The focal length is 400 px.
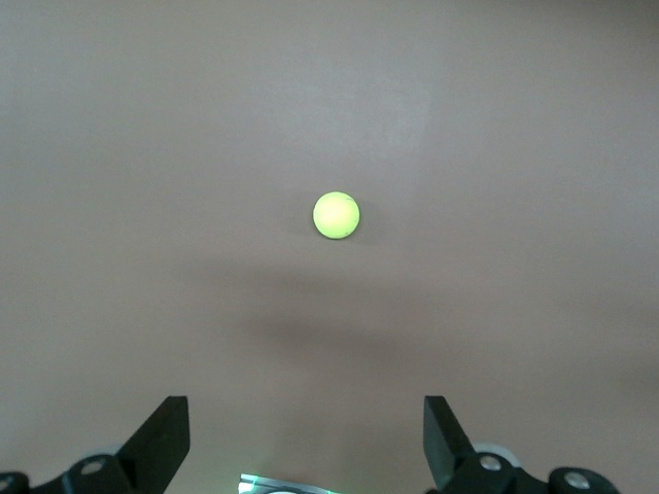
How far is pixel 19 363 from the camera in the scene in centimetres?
65.8

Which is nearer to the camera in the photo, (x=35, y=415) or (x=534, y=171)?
(x=534, y=171)

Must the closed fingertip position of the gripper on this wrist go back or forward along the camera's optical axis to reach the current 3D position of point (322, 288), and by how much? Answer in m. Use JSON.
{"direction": "forward", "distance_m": 0.457}

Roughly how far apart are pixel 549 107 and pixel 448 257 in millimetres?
256

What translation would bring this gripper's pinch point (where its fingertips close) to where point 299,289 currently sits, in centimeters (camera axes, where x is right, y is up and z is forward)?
(-4.2, 0.3, 45.8)

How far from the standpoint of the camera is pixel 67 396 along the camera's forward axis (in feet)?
2.186

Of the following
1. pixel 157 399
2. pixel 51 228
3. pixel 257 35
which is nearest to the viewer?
pixel 257 35

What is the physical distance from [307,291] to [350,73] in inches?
12.88

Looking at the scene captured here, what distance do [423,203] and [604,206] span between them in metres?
0.268

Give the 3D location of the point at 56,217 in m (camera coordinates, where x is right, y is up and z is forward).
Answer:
(-0.428, 0.052, 0.612)

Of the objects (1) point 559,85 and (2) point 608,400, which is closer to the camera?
(1) point 559,85

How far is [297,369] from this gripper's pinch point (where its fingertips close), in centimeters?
50.1

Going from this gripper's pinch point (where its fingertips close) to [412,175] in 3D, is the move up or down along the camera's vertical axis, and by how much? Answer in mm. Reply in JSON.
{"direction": "up", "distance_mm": 174}

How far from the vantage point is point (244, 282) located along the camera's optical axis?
0.623 m

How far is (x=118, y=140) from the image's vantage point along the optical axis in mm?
589

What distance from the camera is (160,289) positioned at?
0.628 metres

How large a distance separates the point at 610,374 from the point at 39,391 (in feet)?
3.079

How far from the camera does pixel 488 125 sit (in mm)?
571

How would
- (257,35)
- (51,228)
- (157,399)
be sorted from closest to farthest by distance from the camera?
(257,35)
(51,228)
(157,399)

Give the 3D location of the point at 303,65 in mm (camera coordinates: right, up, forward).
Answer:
(-42, 264, 564)

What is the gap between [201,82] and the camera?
1.876 ft

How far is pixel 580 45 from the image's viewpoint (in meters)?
0.549

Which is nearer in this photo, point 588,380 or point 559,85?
point 559,85

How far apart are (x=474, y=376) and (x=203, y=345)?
43.9 cm

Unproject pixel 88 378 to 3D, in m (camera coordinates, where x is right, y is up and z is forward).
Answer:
(-0.408, -0.211, 0.659)

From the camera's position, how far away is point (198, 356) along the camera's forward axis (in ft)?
2.121

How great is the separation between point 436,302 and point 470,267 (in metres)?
0.074
